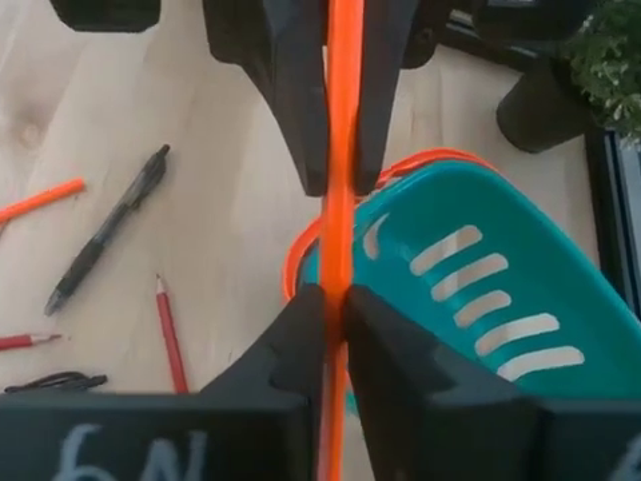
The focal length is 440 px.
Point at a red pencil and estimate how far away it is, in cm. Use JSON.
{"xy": [167, 322], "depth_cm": 28.5}
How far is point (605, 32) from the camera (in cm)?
27.2
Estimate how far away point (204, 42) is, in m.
0.365
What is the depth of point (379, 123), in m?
0.098
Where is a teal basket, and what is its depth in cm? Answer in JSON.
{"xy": [464, 255], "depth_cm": 31.9}
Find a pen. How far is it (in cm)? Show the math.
Pixel: (148, 178)
Opposite edges: (46, 315), (166, 154)
Span in pixels = √((166 − 46)² + (315 − 154)²) = 201 px
True span ≈ 13.5 cm
Depth = focal length × true span ÷ span in pixels = 440 × 13.5 ÷ 201 = 29.6 cm
